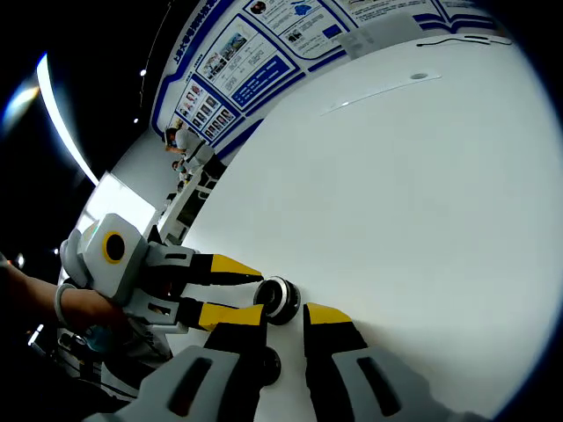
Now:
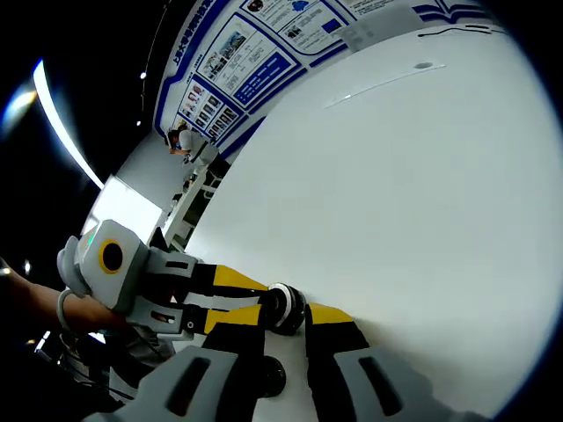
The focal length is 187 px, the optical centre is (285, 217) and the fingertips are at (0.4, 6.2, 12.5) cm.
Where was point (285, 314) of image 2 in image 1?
[280, 305]
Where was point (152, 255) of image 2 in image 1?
[151, 249]
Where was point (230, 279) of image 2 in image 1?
[227, 266]
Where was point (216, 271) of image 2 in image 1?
[213, 260]
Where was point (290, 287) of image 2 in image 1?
[286, 281]
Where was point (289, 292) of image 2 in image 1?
[285, 285]
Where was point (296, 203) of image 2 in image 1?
[293, 203]
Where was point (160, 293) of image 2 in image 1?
[158, 285]
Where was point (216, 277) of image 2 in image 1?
[213, 265]
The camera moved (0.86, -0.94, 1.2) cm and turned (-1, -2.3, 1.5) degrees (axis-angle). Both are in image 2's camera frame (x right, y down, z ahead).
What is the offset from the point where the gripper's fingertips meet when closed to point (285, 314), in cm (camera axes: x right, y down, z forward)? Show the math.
In image 1: (280, 305)
Lens distortion: too large to triangulate
Depth by eye ≈ 12.4 cm
Right of the camera ≈ 0.0 cm
Down from the camera ≈ 7.1 cm
Offset = (right, down, depth) − fingertips = (0.0, 7.1, 12.4) − (0.4, 6.2, 12.5) = (-0.4, 0.9, -0.1) cm
If I closed now, would that point be between the fingertips? yes
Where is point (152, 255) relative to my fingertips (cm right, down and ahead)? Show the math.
In image 1: (151, 249)
Lens distortion: too large to triangulate
Depth by eye ≈ 14.7 cm
Right of the camera ≈ -13.0 cm
Down from the camera ≈ 3.7 cm
Offset = (right, down, depth) − fingertips = (-13.0, 3.7, 14.7) − (0.4, 6.2, 12.5) = (-13.4, -2.5, 2.2) cm
If I closed now, would that point be between the fingertips? no
